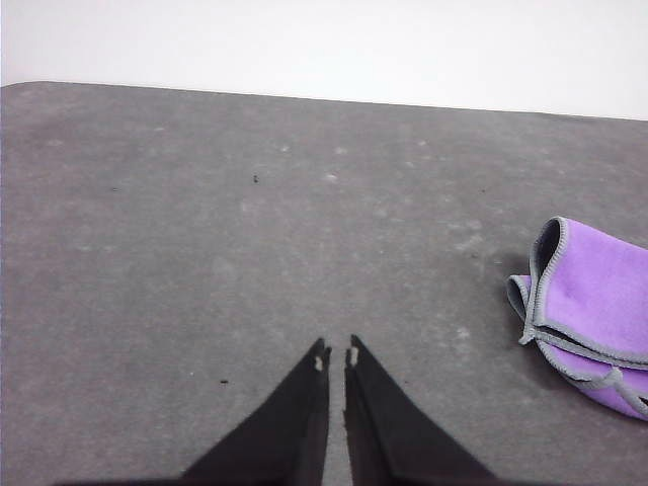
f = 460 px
- Given point (190, 41) and point (583, 247), return the one closer to the camera.
- Point (583, 247).
- How far from the camera would you say point (623, 146) is?
- 65.7 centimetres.
- Range to the cloth?
- 30.9 centimetres.
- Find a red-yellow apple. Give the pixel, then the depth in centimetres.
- Not in the image.
